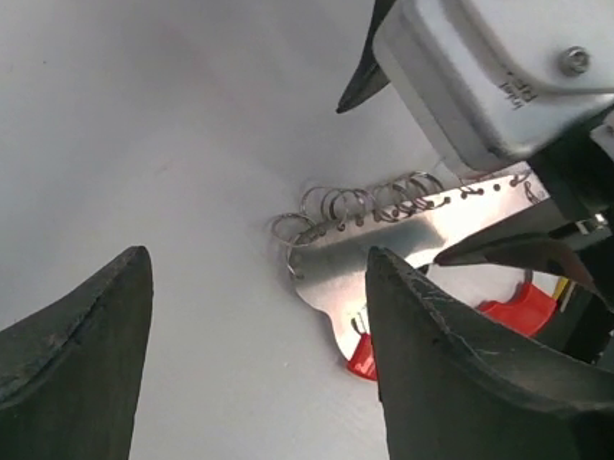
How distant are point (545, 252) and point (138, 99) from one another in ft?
0.658

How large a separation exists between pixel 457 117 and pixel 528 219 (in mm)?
112

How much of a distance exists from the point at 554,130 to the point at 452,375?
0.198ft

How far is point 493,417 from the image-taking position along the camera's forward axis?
71 mm

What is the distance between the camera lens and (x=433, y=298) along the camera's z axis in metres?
0.113

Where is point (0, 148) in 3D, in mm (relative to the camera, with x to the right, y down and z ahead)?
(-148, -39, 285)

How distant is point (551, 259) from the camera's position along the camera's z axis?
0.217 metres

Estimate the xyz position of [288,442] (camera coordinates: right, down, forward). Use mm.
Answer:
(-10, 100, 301)

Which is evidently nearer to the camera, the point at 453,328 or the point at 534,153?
the point at 453,328

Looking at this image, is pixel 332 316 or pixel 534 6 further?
pixel 332 316

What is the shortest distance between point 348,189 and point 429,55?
20.0 cm

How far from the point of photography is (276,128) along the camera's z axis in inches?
12.51

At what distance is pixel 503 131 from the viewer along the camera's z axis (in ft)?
0.394

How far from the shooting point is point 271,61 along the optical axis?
0.321 m

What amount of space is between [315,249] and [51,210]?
0.425ft

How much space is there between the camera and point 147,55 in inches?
12.07

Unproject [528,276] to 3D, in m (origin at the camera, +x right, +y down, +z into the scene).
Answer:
(0.117, 0.024, 0.339)

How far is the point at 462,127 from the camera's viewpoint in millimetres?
127

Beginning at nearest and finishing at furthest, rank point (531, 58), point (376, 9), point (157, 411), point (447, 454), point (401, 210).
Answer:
1. point (447, 454)
2. point (531, 58)
3. point (376, 9)
4. point (157, 411)
5. point (401, 210)

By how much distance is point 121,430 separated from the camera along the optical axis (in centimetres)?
11.8

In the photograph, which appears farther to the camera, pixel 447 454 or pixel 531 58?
pixel 531 58

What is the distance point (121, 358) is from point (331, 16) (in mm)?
264

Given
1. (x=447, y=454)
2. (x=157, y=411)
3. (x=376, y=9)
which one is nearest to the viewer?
(x=447, y=454)
